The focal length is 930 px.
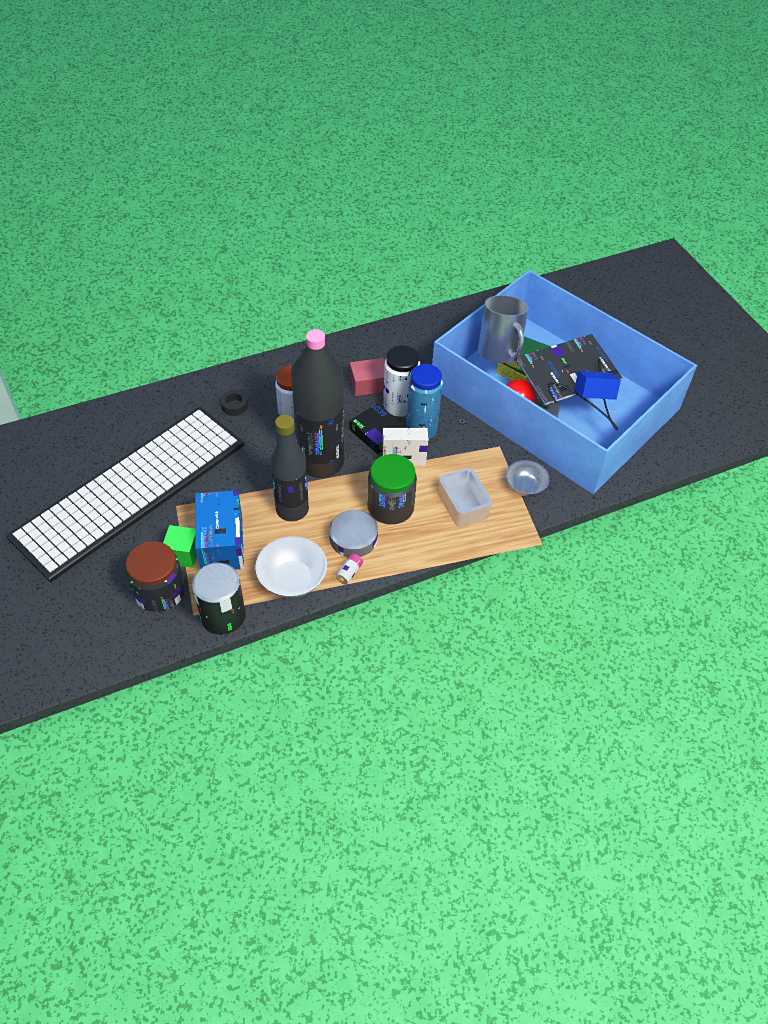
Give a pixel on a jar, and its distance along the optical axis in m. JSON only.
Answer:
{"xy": [391, 489], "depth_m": 1.590}

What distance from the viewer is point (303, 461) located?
156.9cm

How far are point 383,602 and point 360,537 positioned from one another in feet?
2.941

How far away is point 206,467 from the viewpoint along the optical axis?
172.3cm

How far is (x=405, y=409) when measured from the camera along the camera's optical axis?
180.9cm

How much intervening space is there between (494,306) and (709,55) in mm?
3273

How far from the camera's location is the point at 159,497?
5.505 ft

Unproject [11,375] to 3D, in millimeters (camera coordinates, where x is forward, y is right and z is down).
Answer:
(2951, -1178, -432)

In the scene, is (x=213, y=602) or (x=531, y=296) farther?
(x=531, y=296)

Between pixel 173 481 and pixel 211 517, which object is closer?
pixel 211 517

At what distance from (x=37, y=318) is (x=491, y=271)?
5.139ft

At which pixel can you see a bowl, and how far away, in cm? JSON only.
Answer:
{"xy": [527, 478], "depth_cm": 173.9}

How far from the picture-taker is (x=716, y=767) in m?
2.232

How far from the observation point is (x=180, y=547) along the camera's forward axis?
5.158 feet

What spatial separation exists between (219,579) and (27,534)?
0.401 m

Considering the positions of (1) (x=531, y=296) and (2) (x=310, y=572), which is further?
(1) (x=531, y=296)

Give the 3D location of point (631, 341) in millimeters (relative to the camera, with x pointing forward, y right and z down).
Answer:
(1840, 488, -336)

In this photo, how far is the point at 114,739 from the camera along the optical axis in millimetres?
2235

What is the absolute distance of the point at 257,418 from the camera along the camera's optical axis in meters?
1.818
